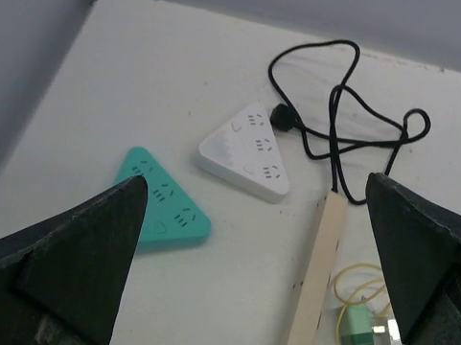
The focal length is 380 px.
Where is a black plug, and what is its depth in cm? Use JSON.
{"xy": [282, 116], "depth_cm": 55.7}
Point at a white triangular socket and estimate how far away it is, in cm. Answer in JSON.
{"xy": [248, 151], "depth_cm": 50.8}
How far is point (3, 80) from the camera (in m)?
0.489
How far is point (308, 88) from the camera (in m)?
0.637
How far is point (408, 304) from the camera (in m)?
0.105
